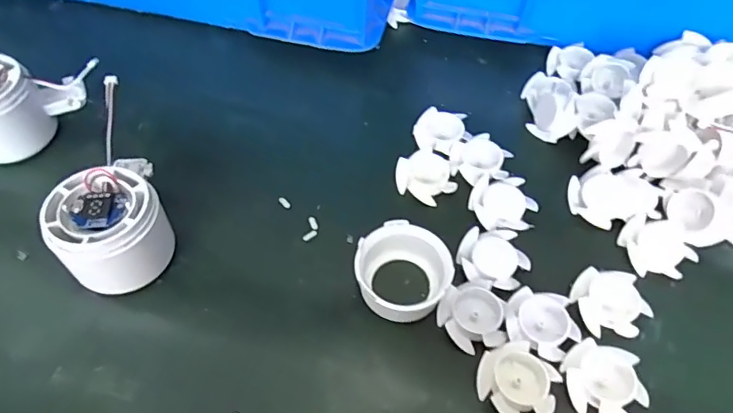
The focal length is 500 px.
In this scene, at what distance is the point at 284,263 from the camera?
0.312m

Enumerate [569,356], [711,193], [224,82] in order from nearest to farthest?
[569,356] → [711,193] → [224,82]

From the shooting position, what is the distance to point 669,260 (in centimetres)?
30.7

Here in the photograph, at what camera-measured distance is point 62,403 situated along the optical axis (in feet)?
0.851

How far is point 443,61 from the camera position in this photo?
16.59 inches

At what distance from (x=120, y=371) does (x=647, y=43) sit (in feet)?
1.437

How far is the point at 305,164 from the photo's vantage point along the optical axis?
1.169 ft

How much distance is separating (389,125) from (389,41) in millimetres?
99

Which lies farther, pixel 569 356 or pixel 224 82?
pixel 224 82

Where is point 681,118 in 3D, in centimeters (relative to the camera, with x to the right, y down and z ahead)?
(21.0, -5.8, 33.5)

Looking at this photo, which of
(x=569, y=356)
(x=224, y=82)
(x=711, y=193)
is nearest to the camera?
(x=569, y=356)

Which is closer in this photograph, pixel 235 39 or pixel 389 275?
pixel 389 275

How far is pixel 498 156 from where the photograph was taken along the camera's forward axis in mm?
347

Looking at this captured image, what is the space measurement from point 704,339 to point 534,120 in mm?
177

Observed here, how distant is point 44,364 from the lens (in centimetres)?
26.5

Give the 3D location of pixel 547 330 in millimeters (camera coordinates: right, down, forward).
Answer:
(103, 70, 285)

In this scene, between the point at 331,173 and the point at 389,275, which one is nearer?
the point at 389,275

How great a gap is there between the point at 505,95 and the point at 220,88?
223 mm

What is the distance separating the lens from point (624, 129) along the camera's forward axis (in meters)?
0.336

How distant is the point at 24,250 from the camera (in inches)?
12.02

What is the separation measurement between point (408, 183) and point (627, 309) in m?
0.152

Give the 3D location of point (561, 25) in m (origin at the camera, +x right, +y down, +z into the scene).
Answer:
(0.157, -0.145, 0.404)

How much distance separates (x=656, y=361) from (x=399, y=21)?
1.067 ft
